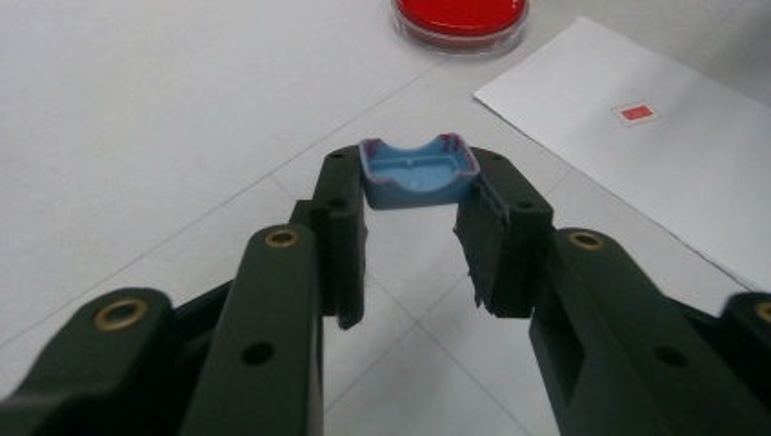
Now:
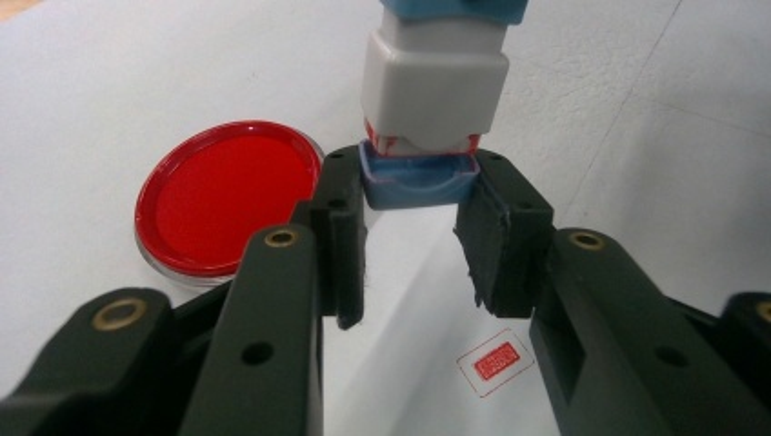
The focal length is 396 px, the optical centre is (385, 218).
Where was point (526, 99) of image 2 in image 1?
out of view
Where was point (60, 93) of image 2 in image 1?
out of view
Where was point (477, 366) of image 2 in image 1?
[623, 114]
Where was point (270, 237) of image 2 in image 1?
on the gripper
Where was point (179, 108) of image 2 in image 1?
out of view
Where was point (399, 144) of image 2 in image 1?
moved
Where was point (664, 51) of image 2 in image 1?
out of view
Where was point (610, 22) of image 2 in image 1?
out of view
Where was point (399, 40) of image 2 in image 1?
out of view
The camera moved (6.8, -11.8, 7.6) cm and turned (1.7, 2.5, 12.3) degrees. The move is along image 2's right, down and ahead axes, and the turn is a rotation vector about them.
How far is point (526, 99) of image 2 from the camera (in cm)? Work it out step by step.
Match in image 1: out of view, so can't triangulate
Estimated depth ≈ 19.5 cm
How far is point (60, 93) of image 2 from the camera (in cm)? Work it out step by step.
Match in image 1: out of view, so can't triangulate
Estimated depth ≈ 22.9 cm
